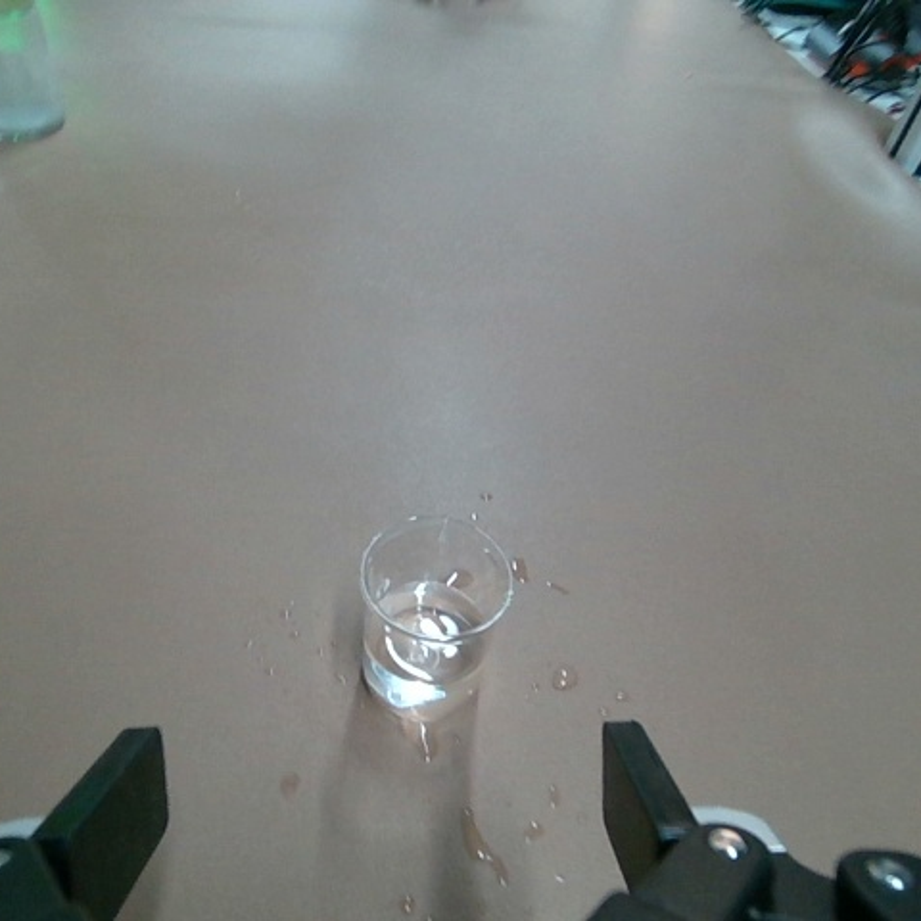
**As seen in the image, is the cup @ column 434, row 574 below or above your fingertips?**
The cup @ column 434, row 574 appears above the fingertips in the image.

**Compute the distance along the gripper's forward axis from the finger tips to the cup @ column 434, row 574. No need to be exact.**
I'd say 15 cm.

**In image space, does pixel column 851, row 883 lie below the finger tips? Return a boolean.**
True.

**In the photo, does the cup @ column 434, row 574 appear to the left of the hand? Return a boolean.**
False

